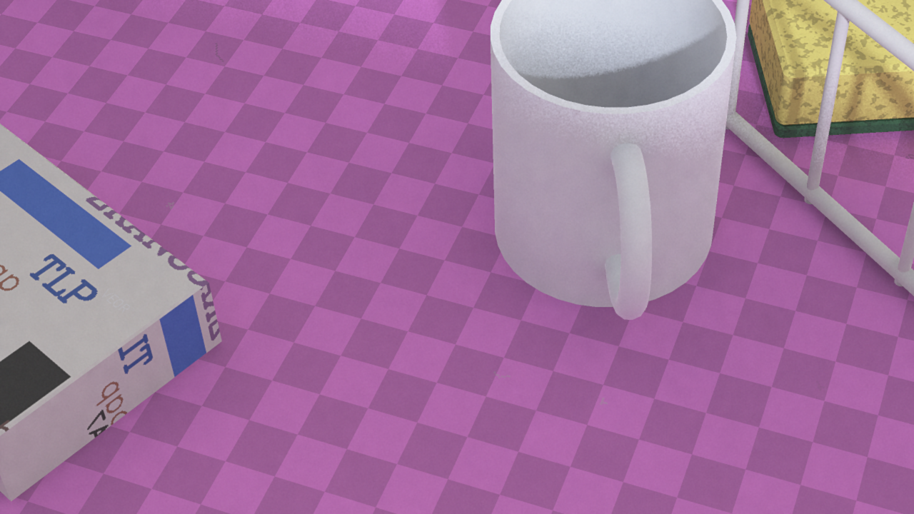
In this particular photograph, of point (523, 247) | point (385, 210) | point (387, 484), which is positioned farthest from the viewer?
point (385, 210)

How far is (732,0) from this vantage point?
68.2cm

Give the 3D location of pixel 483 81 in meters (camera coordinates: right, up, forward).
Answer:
(0.011, 0.071, 0.652)

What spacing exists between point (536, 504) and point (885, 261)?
158 mm

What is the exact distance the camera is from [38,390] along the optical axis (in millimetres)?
510

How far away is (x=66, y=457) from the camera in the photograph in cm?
53.0

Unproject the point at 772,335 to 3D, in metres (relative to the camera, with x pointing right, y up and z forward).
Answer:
(0.109, -0.027, 0.557)

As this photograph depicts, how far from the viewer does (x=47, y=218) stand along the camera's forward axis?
562mm

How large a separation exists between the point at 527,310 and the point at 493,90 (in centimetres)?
8.2

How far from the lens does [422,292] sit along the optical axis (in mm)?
576

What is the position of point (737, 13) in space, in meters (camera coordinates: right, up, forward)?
(0.102, 0.089, 0.587)

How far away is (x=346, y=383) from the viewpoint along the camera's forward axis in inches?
21.62

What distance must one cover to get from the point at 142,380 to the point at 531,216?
5.61 inches

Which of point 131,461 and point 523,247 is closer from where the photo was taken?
point 131,461

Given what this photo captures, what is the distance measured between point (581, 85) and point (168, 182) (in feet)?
0.533

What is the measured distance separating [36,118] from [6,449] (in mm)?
185

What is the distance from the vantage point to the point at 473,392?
545mm

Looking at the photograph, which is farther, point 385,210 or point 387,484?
point 385,210

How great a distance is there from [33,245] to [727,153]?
0.260 m

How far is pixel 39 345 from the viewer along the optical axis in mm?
523

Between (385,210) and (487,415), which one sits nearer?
(487,415)

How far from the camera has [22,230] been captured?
0.558m

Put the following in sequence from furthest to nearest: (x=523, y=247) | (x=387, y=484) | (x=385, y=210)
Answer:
(x=385, y=210) → (x=523, y=247) → (x=387, y=484)
